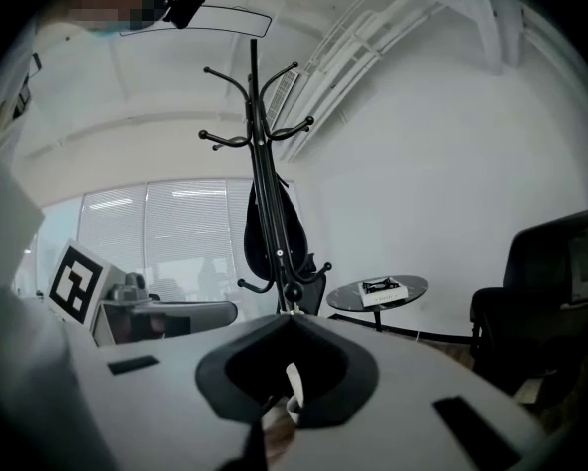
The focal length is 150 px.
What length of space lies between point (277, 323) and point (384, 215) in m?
1.652

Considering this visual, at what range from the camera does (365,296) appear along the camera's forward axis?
0.782 meters

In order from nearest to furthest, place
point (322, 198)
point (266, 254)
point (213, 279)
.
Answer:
point (266, 254) < point (213, 279) < point (322, 198)

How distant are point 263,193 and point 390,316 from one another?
6.175 ft

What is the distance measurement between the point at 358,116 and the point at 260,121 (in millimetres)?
1868

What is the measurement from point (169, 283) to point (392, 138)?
9.239ft

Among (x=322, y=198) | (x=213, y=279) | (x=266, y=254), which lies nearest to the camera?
(x=266, y=254)

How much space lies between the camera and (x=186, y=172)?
1.647 meters

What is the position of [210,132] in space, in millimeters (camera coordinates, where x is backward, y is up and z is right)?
(-1877, 1595, -1278)

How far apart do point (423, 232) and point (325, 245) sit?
1354 millimetres

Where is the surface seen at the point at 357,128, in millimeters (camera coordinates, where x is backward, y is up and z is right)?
(-1536, 1295, 778)

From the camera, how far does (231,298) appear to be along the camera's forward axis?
5.335 ft

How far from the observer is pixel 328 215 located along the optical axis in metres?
2.171

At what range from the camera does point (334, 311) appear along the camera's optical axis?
2.287 metres

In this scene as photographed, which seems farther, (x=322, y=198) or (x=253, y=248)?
(x=322, y=198)

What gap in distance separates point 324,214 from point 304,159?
1126 mm

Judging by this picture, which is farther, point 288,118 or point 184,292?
point 288,118

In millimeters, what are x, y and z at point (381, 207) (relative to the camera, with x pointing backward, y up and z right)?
(-1441, 294, 917)

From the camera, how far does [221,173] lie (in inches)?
73.10

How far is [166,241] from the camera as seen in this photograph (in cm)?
142.4

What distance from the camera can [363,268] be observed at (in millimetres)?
1704

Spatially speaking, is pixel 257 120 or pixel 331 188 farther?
pixel 331 188

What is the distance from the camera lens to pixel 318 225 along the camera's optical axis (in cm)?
240.2
